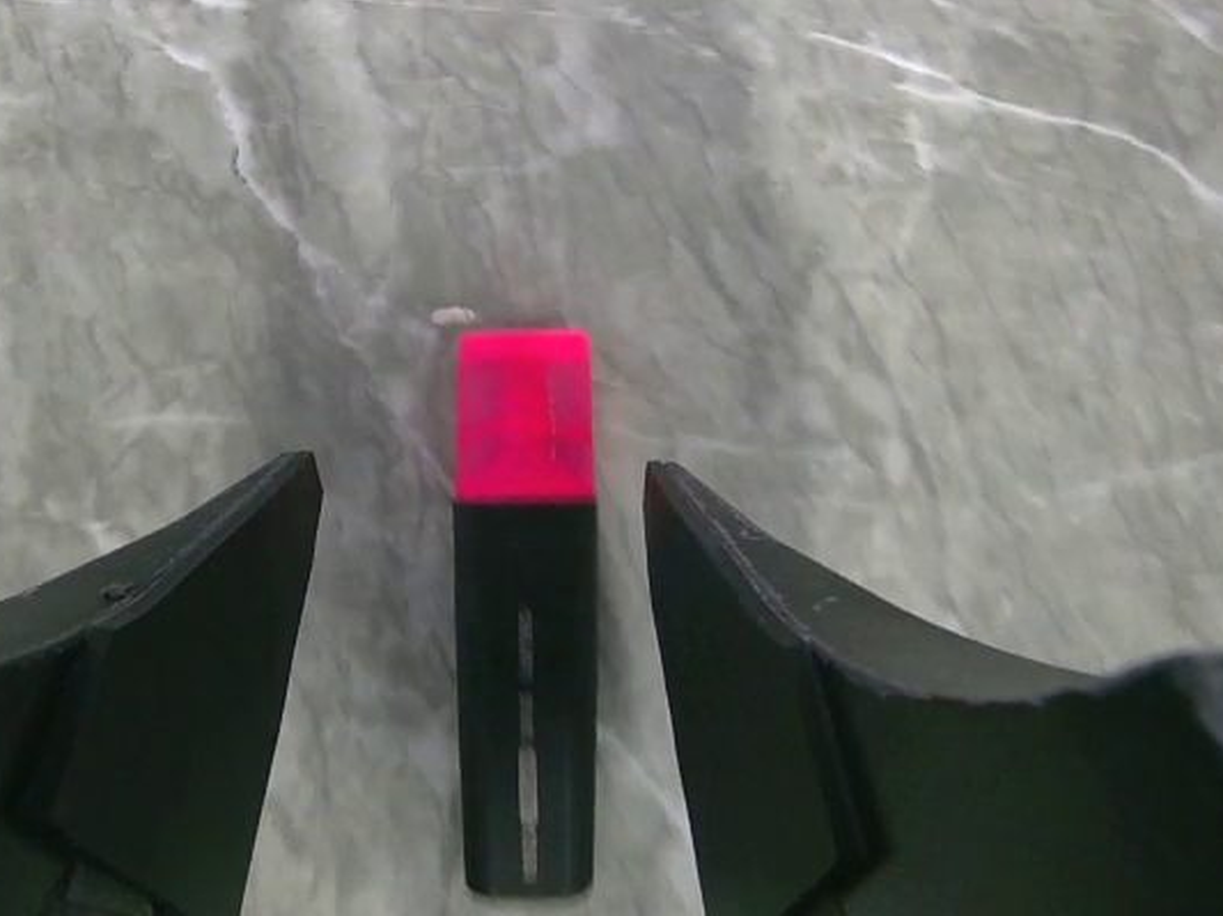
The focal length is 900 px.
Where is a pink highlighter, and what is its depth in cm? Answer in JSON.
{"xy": [526, 581], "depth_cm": 16.6}
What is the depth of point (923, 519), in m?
0.181
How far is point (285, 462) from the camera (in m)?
0.139
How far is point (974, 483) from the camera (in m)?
0.182
